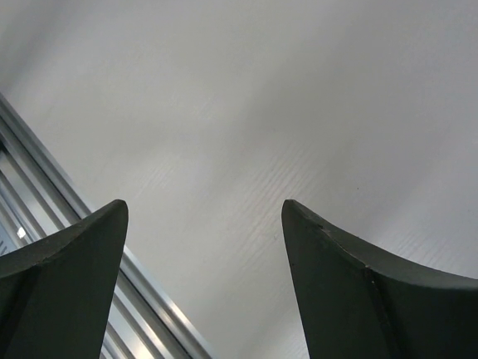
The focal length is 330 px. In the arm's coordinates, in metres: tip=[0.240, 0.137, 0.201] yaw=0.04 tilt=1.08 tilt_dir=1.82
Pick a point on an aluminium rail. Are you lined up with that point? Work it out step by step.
Aluminium rail: at (34, 200)
Where the gripper would land, going straight down: (275, 212)
Error right in the image ≈ -0.336 m
Error up in the image ≈ 0.016 m
Image right, in the arm's axes = (cos(yaw), sin(yaw)) = (cos(0.04), sin(0.04)) = (0.999, 0.040)
Image up, in the arm's axes = (-sin(yaw), cos(yaw)) = (-0.040, 0.999)
Move = error right × image right + error up × image up = -0.336 × (0.999, 0.040) + 0.016 × (-0.040, 0.999) = (-0.336, 0.003) m
Goal = tip + move = (0.240, 0.137) + (-0.336, 0.003) = (-0.096, 0.140) m
Distance to move = √((-0.336)² + 0.003²) = 0.336 m
Lined up (within 0.02 m)? 0.336 ≥ 0.02, so no
